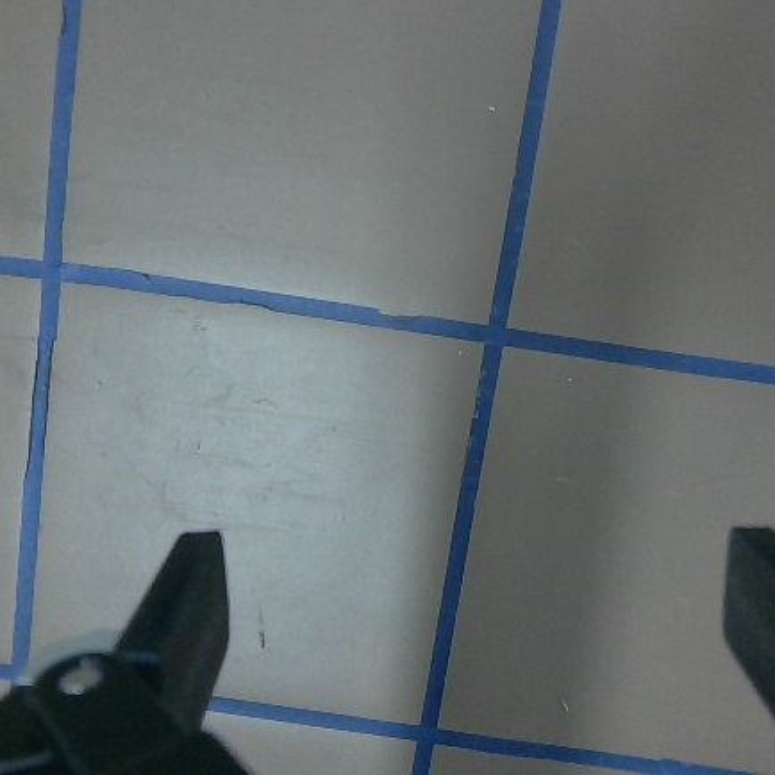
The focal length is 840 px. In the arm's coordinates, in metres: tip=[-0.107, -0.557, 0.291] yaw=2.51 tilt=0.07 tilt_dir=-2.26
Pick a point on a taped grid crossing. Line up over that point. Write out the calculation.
Taped grid crossing: at (429, 734)
Going straight down, the gripper lands at: (446, 341)
Error right in the picture ≈ -0.014 m
Error up in the picture ≈ -0.232 m
Picture right, in the arm's axes = (cos(yaw), sin(yaw)) = (cos(2.51), sin(2.51)) = (-0.807, 0.590)
Picture up, in the arm's axes = (-sin(yaw), cos(yaw)) = (-0.590, -0.807)
Move = error right × picture right + error up × picture up = -0.014 × (-0.807, 0.590) + (-0.232) × (-0.590, -0.807) = (0.148, 0.179) m
Target = tip + move = (-0.107, -0.557) + (0.148, 0.179) = (0.041, -0.378) m
Distance to move = √(0.148² + 0.179²) = 0.232 m
Lined up before the move (within 0.02 m)? 0.232 ≥ 0.02, so no
